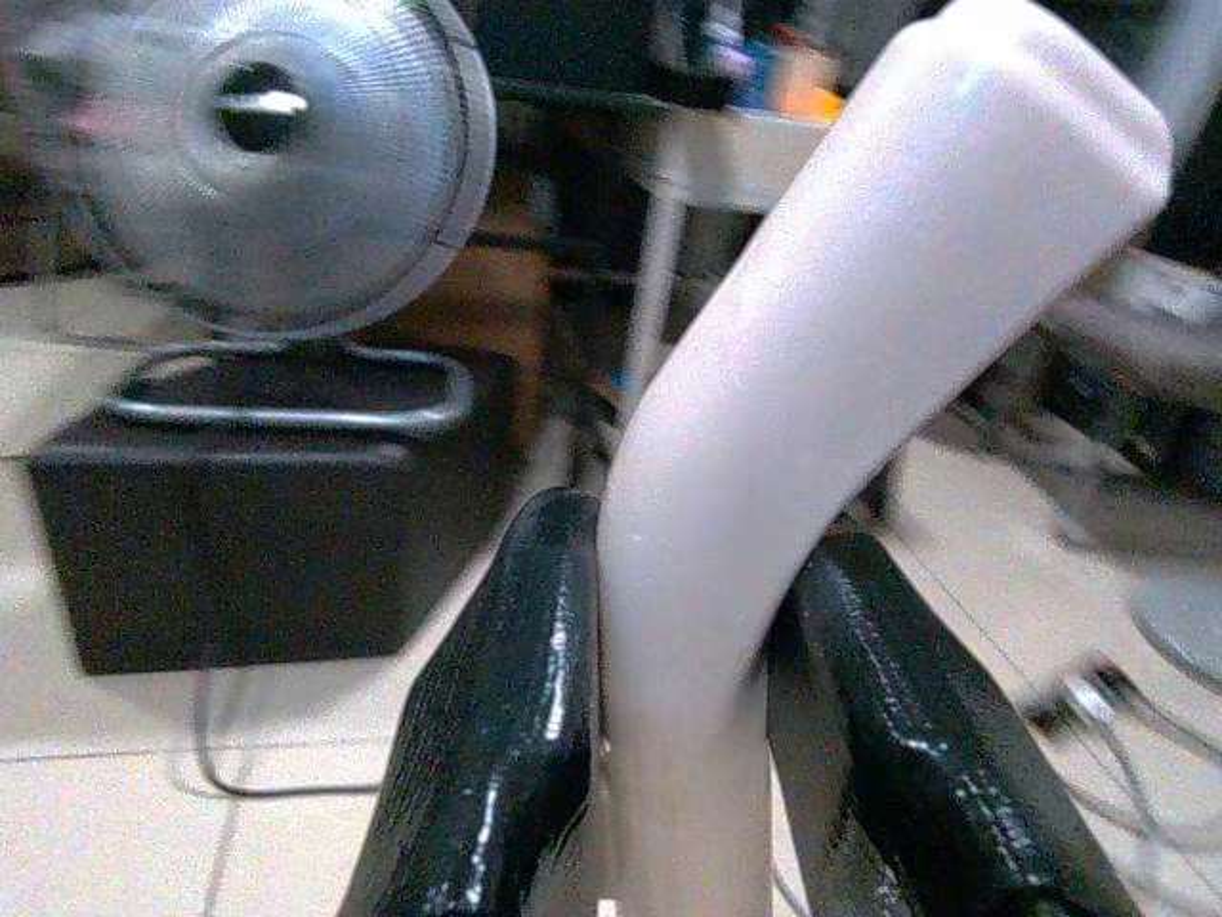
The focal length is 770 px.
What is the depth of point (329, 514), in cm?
82.8
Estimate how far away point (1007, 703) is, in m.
0.062
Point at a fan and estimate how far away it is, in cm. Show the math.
Location: (273, 163)
Endpoints: (73, 216), (476, 216)
Apparent span = 476 - 73 = 403 px
True span ≈ 39.0 cm
Distance from the camera = focal length · true span / apparent span = 770 · 39.0 / 403 = 74.5 cm
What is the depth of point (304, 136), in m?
0.766
